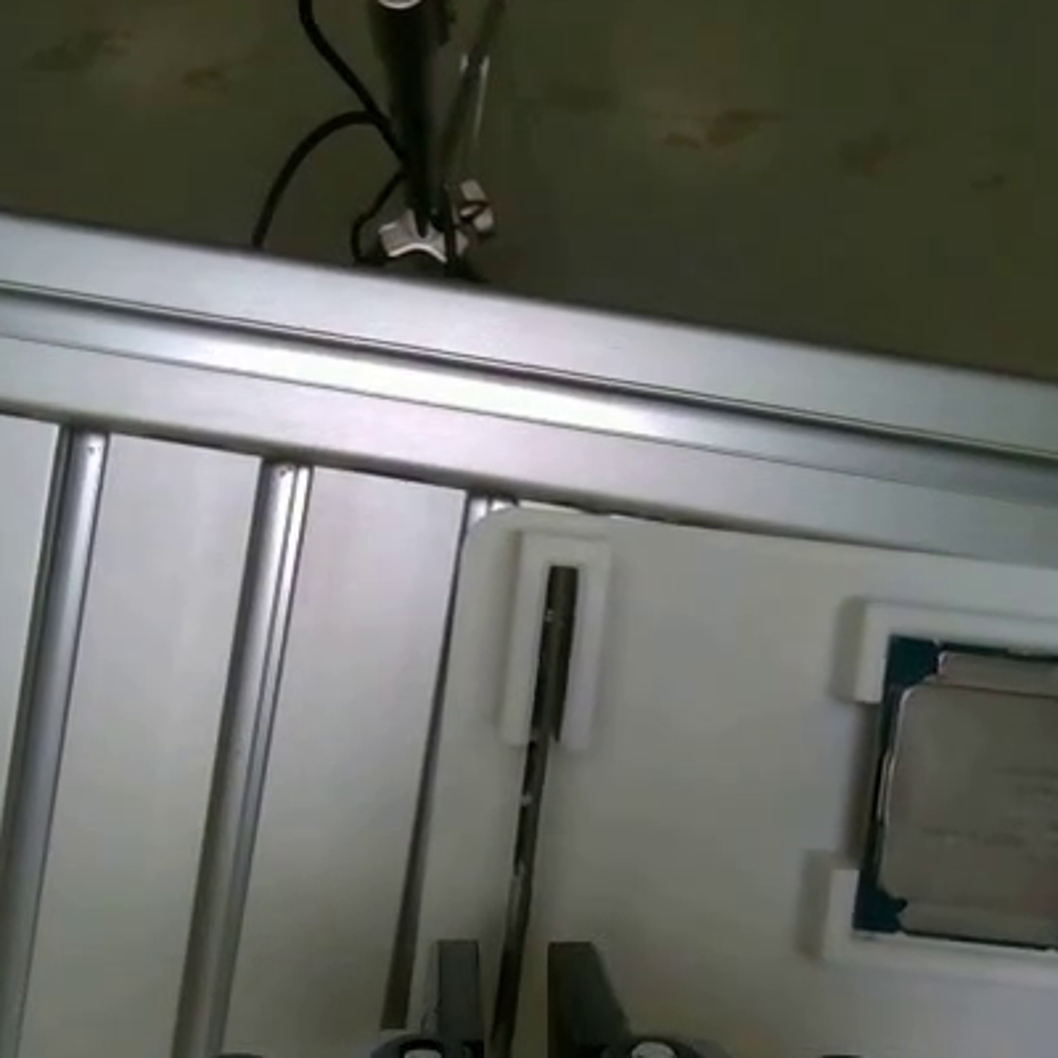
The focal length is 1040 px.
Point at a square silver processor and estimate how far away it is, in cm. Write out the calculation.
Position in the image: (1009, 771)
Endpoints: (990, 941), (1021, 662)
Span in pixels = sqrt((1021 - 990)**2 + (941 - 662)**2) = 281 px
Physical span ~ 4.9 cm
Distance = focal length * physical span / span in pixels = 1040 * 4.9 / 281 = 18.1 cm
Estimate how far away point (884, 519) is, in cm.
19.7
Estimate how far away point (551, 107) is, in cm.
104.8
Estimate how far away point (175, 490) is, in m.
0.20
